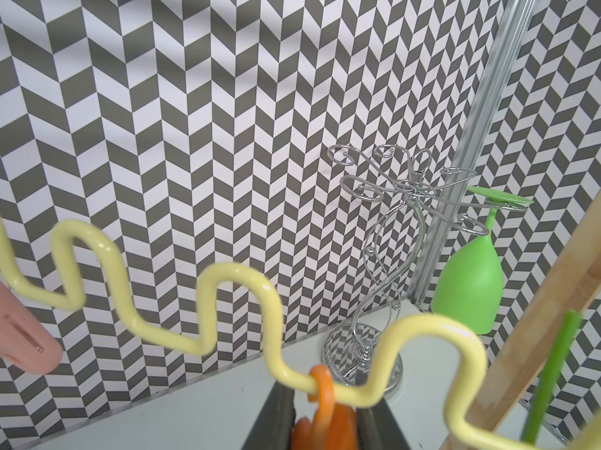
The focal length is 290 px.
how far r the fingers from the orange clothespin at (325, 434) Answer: 0.9 in
